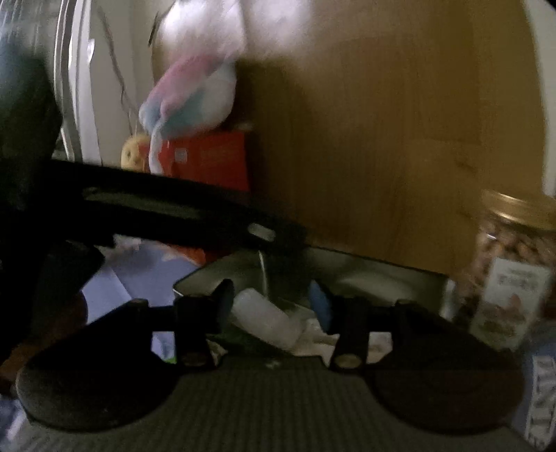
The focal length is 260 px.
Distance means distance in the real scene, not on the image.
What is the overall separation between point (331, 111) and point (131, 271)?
0.393 metres

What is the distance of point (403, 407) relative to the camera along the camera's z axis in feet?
0.117

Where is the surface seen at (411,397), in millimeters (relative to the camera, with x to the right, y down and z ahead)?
(29, 36, 38)

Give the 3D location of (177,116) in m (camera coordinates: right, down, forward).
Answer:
(-0.127, -0.144, 0.316)

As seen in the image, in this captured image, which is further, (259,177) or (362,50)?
(259,177)

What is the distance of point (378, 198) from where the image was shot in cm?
30.6

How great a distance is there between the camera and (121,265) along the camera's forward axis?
40.8 centimetres

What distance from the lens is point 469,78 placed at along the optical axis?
175 millimetres

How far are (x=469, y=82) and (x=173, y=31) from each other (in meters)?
0.586

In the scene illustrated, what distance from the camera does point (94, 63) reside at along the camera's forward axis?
527 mm

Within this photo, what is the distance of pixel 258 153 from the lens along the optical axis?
41.3 cm

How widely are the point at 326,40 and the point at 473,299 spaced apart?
0.331 meters

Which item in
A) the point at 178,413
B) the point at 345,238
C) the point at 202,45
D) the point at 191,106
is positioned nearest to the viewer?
the point at 178,413

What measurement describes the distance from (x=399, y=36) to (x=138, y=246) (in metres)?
0.543

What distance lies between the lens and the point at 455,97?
7.70 inches

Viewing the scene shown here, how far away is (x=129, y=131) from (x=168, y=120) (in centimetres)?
48.0

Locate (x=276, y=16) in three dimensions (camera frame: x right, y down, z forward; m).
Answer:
(0.009, -0.300, 0.288)

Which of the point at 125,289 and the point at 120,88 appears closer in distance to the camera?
the point at 125,289

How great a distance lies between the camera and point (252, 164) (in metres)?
0.430

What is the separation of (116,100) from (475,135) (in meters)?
0.842

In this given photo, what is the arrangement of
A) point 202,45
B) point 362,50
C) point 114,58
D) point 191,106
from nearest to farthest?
point 362,50 < point 191,106 < point 202,45 < point 114,58

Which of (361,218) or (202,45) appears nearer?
(361,218)

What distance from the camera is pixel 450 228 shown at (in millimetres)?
253
